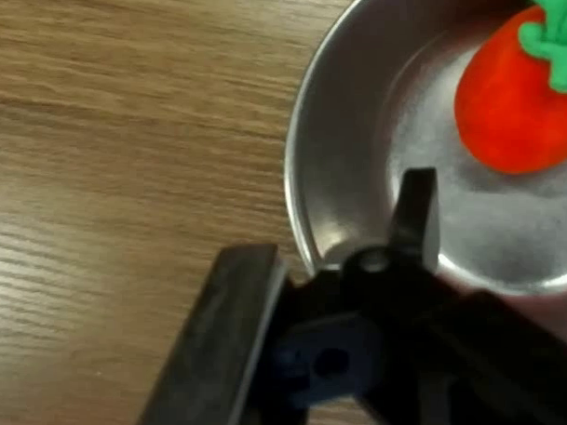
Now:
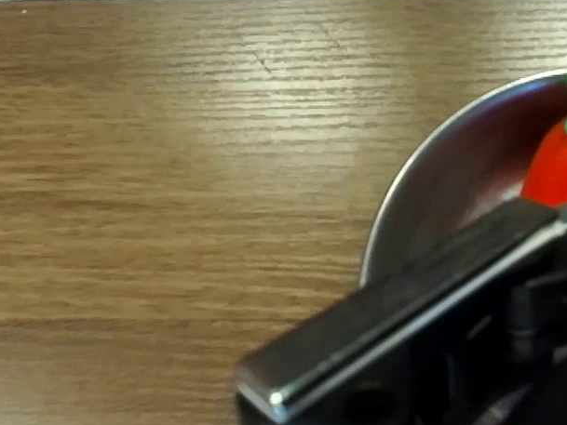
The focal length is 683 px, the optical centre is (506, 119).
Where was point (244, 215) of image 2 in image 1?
[216, 29]
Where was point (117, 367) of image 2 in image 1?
[91, 153]
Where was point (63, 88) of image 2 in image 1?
out of view
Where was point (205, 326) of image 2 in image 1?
[172, 128]
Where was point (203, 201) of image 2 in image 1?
[179, 11]
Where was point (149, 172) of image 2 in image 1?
out of view
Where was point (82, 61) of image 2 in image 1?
out of view
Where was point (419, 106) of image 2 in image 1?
out of view
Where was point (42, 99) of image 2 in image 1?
out of view
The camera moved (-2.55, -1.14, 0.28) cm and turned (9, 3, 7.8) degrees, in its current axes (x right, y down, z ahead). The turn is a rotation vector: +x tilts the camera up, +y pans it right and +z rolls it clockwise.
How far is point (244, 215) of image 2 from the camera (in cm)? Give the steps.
Match in image 1: (216, 29)
Lens distortion: small
Corrected for the turn = (216, 29) rotated by (-9, -3, -7.8) degrees = (172, 179)
Parallax in x = 172 - 244 = -72 px
Pixels from centre = 172 - 506 = -334 px
Depth = (focal length * move right - pixels from centre * move ahead) / parallax = (683 * (-2.55) - (-334) * 0.28) / (-72) = (-1741.65 - (-93.52)) / (-72) = -1648.13 / (-72) = 22.9 cm
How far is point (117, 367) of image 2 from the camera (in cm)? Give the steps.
Match in image 1: (91, 153)
Lens distortion: small
Corrected for the turn = (91, 153) rotated by (-9, -3, -7.8) degrees = (45, 328)
Parallax in x = 45 - 117 = -72 px
Pixels from centre = 45 - 506 = -461 px
Depth = (focal length * move right - pixels from centre * move ahead) / parallax = (683 * (-2.55) - (-461) * 0.28) / (-72) = (-1741.65 - (-129.08)) / (-72) = -1612.57 / (-72) = 22.4 cm
